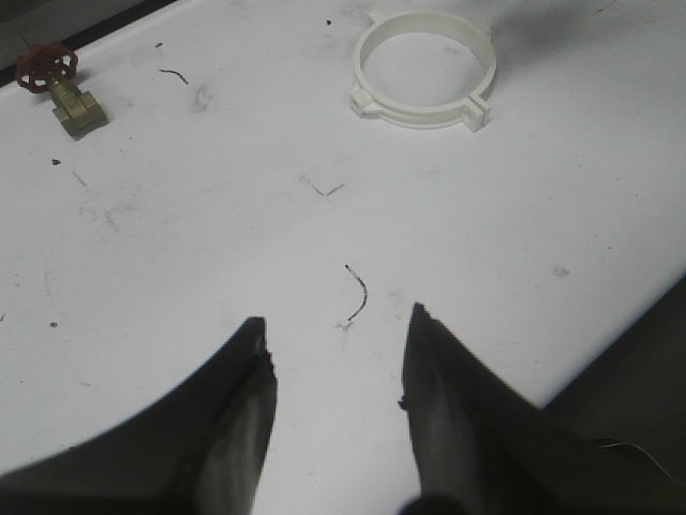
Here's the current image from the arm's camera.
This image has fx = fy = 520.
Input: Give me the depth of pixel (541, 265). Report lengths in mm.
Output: about 369 mm
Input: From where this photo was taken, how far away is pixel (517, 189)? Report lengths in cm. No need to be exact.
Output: about 40 cm
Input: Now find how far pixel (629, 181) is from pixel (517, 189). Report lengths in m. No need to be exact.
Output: about 0.08 m
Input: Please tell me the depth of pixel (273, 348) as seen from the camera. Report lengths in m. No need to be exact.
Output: about 0.35 m
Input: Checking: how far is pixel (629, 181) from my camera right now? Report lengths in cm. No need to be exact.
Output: about 40 cm
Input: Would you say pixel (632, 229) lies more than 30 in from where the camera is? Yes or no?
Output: no
